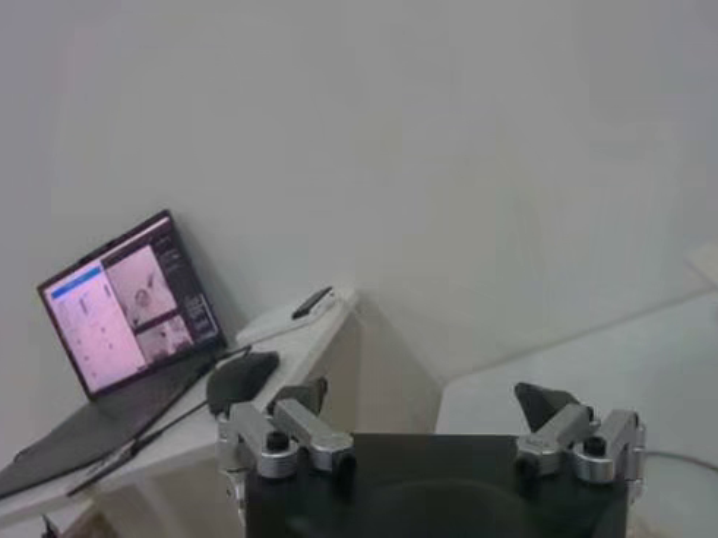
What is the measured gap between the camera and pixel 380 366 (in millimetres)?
812

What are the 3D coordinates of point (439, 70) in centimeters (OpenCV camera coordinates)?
(10.7, -26.1, 62.7)

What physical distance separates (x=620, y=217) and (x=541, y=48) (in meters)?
0.242

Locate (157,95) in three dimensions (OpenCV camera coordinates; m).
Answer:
(-0.309, -0.267, 0.771)

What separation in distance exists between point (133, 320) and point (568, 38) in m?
0.825

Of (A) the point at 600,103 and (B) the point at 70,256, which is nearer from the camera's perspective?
(A) the point at 600,103

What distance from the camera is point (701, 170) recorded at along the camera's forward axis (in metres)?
0.566

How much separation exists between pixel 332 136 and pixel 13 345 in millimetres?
861

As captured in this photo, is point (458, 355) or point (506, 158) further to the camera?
point (458, 355)

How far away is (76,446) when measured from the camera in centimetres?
72.5

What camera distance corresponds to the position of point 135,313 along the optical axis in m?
0.891

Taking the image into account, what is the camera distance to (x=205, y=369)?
2.454 feet

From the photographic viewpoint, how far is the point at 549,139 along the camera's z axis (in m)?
0.612

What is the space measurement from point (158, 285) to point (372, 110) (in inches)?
18.73

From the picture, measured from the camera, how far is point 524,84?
599 millimetres

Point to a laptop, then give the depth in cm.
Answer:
(125, 309), 89.8 cm

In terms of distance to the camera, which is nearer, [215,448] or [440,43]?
[215,448]

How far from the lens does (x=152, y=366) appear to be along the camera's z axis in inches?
35.45
